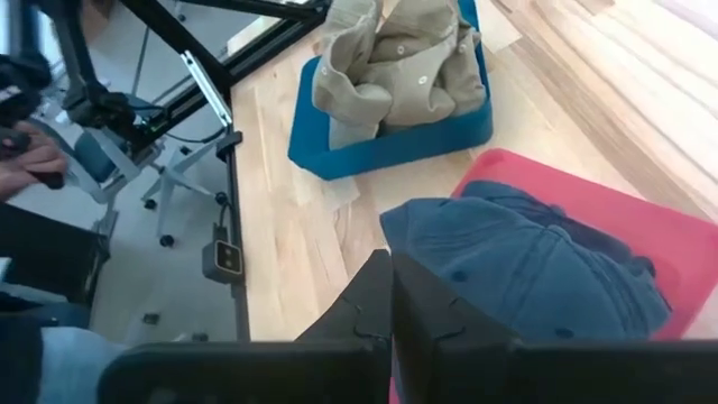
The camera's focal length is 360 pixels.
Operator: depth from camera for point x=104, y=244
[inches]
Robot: 95.3 inches
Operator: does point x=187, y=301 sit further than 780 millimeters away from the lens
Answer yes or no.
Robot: yes
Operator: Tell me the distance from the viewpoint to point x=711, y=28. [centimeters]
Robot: 36.3 centimeters
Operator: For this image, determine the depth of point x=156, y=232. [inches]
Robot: 84.8 inches
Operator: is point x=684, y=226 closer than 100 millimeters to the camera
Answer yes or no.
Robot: no
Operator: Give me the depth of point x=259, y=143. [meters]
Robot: 0.634 meters
